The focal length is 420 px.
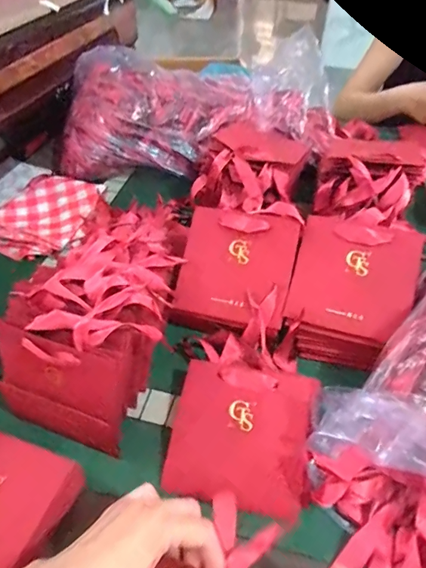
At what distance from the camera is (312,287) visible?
1.659 feet

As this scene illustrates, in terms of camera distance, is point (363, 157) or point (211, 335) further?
point (363, 157)

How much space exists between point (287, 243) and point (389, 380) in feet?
0.651

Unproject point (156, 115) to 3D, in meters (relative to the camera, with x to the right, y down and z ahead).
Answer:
(-0.104, -0.307, 0.757)

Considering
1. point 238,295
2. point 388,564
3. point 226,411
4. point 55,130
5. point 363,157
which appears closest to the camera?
point 388,564

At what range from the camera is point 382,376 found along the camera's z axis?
424 mm

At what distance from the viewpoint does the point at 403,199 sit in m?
0.593

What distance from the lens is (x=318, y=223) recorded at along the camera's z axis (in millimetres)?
524

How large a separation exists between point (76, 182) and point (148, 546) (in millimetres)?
588

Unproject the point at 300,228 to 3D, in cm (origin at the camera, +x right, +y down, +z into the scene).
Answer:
(11.0, -7.0, 52.3)

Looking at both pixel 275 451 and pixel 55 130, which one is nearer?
pixel 275 451

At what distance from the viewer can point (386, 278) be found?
492 millimetres

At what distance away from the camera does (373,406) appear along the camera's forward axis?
14.66 inches

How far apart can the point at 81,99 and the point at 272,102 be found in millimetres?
334

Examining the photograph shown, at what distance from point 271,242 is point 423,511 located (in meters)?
0.317

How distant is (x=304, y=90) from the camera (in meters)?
0.732

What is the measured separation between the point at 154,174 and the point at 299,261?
0.382 metres

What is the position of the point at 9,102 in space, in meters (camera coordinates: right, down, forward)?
(-0.315, -0.280, 0.642)

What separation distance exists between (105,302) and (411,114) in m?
0.753

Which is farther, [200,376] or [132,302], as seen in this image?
[200,376]

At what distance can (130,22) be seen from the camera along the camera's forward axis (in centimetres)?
86.2

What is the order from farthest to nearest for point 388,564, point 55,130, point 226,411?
point 55,130, point 226,411, point 388,564

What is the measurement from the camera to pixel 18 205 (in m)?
0.684
